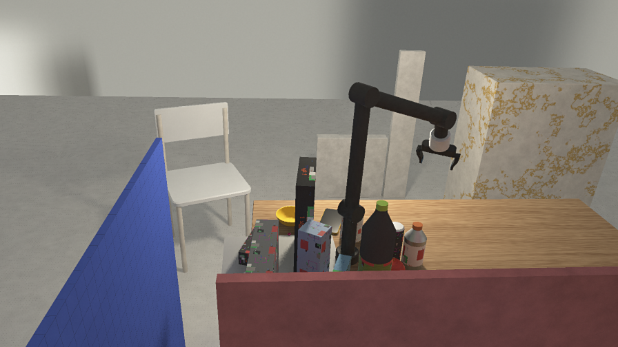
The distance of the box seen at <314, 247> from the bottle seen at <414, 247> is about 0.3 meters.
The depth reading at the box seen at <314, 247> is 1.2 meters.
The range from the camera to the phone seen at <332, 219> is 1.6 meters.
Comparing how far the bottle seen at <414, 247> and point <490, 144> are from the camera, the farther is point <490, 144>.
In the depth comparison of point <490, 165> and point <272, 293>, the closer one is point <272, 293>.
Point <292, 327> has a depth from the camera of 0.7 meters.
